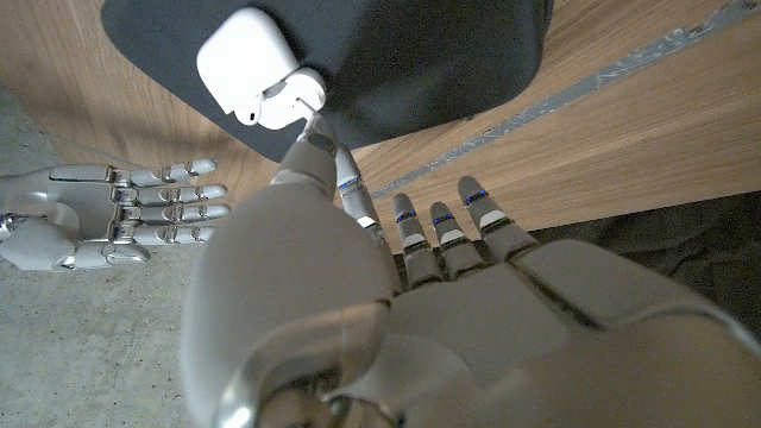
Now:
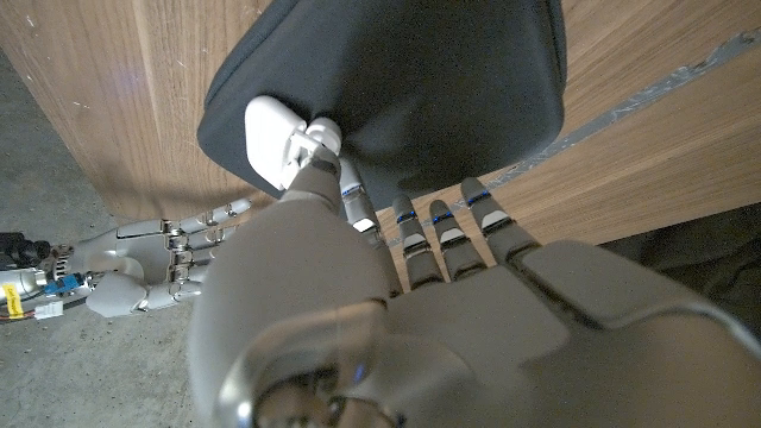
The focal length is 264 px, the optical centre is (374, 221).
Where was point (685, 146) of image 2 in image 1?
[661, 128]
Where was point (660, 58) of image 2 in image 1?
[657, 14]
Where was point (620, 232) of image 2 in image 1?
[583, 215]
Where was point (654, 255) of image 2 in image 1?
[610, 240]
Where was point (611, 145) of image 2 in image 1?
[590, 117]
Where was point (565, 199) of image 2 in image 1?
[536, 173]
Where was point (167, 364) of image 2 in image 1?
[115, 303]
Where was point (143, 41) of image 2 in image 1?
out of view
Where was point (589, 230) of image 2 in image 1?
[555, 209]
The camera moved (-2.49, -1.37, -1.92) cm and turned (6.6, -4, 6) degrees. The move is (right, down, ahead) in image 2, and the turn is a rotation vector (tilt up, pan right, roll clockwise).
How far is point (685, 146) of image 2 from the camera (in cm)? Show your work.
Same point in image 1: (661, 128)
Lens distortion: small, but non-square pixels can throw off triangulation
Depth ≈ 25.5 cm
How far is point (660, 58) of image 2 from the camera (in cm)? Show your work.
Same point in image 1: (657, 14)
Lens distortion: small, but non-square pixels can throw off triangulation
Depth ≈ 18.9 cm
